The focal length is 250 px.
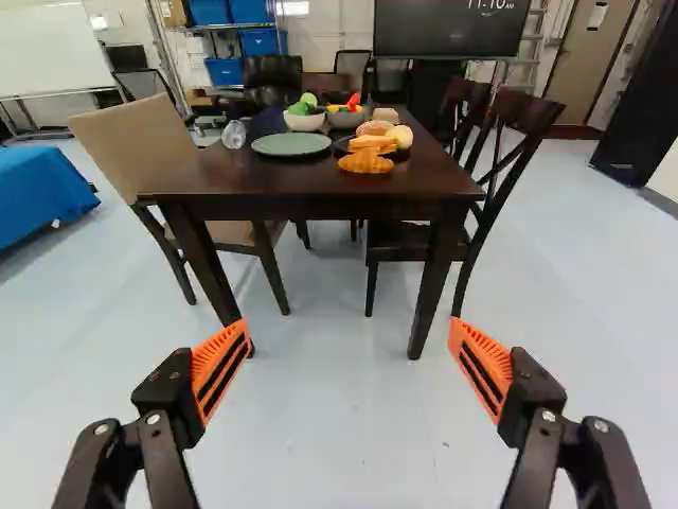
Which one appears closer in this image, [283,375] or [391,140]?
[391,140]

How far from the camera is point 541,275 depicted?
1374 millimetres

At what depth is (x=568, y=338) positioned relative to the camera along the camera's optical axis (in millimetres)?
1074

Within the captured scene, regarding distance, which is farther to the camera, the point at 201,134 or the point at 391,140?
the point at 201,134

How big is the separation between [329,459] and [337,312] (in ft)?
1.816

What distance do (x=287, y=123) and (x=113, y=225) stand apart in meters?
1.759

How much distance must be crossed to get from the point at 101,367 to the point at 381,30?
393.8 centimetres

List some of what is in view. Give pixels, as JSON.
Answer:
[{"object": "clear cup", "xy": [234, 136]}, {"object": "dark plate", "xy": [398, 156]}]

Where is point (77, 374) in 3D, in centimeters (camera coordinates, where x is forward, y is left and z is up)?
(96.5, 107.0, -42.6)

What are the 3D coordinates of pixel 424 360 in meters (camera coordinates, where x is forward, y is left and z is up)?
(0.996, -0.294, -0.369)

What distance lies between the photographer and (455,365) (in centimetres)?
98.1

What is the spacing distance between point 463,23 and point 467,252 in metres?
3.514

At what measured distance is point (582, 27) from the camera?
3432mm

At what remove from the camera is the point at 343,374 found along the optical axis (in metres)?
0.952

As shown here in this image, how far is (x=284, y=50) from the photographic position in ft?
10.309

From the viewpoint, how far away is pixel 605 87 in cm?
388.0

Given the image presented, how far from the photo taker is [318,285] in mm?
1300

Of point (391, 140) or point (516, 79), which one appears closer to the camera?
point (391, 140)
